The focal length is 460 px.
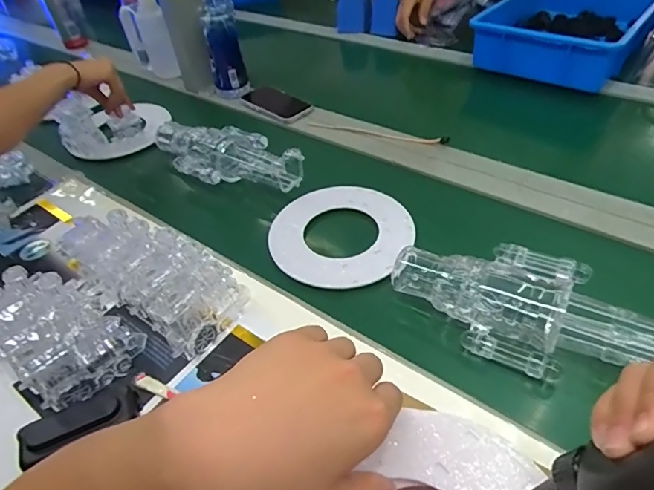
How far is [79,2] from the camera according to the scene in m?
1.283

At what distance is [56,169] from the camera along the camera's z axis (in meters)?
0.801

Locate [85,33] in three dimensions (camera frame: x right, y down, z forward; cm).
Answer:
(-67.9, -59.5, 130.2)

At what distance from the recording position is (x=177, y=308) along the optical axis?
1.493 ft

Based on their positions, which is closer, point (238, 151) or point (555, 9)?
point (238, 151)

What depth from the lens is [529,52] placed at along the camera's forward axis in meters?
0.859

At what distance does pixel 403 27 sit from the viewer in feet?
3.507

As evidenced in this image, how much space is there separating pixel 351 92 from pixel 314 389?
1.230 metres

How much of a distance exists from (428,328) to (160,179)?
0.504m

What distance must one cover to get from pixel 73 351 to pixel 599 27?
1.224 metres

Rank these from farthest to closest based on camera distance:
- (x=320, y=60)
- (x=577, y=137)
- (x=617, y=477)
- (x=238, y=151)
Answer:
(x=320, y=60) → (x=577, y=137) → (x=238, y=151) → (x=617, y=477)

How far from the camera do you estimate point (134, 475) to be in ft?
0.770

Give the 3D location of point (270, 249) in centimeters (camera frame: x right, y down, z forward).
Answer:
(-7.6, 0.6, 62.1)

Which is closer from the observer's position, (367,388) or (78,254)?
(367,388)

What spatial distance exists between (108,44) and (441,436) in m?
1.379

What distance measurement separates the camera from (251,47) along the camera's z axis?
4.041 ft

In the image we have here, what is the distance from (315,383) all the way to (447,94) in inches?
41.89

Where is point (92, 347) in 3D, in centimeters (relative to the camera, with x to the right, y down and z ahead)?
(-24.0, 10.5, 47.3)

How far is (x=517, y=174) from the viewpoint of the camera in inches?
27.63

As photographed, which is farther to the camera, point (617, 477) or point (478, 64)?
point (478, 64)

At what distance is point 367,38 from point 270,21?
0.250m

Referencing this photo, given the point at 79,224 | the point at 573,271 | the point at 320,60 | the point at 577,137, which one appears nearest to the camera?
the point at 573,271

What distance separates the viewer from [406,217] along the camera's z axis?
645mm
